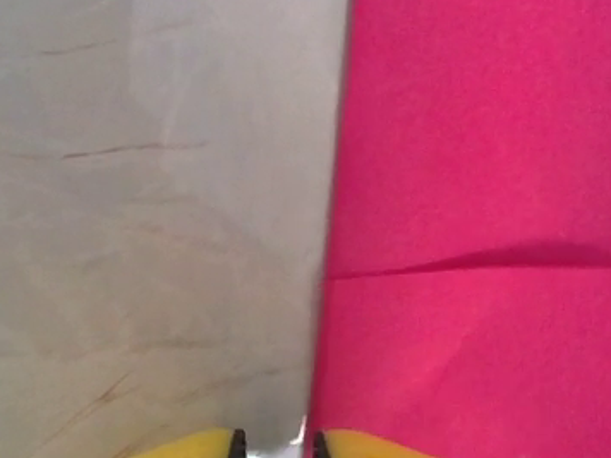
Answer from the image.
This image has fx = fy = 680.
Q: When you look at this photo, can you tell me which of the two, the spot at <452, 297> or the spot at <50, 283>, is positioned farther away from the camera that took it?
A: spot at <452, 297>
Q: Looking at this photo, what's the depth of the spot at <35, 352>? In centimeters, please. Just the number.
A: 8.0
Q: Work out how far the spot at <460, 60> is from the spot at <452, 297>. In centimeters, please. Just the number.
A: 3.5
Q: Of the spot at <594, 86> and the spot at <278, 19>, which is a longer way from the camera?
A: spot at <594, 86>
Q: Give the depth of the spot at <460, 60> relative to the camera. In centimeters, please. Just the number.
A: 9.2
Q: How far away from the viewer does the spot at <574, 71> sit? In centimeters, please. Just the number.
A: 10.0
